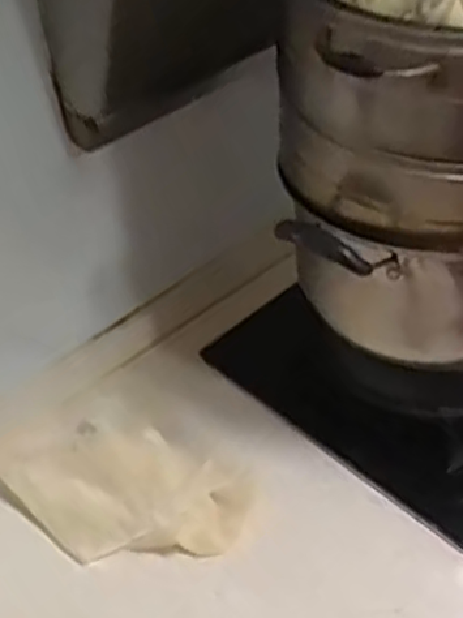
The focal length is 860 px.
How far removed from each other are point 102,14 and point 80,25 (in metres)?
0.033

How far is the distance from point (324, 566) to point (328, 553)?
0.041 feet

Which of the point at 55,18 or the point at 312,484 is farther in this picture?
the point at 312,484

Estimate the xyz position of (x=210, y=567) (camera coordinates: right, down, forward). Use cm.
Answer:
(-1.8, 22.7, 73.9)

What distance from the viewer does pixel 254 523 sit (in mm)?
764

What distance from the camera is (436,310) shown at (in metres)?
0.746

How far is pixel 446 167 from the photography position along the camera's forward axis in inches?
23.81

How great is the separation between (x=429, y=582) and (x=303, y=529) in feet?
0.393

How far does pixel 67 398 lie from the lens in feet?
2.770

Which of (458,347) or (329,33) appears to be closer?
(329,33)

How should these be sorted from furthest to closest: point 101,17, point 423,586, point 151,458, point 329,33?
point 151,458
point 423,586
point 101,17
point 329,33

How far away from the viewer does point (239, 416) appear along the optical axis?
87.6 cm

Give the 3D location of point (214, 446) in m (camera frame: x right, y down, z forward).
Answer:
(-0.017, 0.138, 0.854)

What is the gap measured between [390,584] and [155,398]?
1.062 ft

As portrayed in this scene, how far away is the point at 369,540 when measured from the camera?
750 mm

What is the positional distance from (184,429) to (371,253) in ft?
1.052

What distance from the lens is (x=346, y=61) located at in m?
0.536

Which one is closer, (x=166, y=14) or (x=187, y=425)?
(x=166, y=14)

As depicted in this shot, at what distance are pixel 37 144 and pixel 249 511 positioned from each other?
0.376 m

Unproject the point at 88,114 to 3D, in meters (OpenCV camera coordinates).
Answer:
(-0.118, -0.160, 0.731)

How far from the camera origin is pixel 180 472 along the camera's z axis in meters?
0.794

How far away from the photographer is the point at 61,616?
0.727 metres

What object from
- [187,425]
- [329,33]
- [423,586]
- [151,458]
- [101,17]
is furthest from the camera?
[187,425]
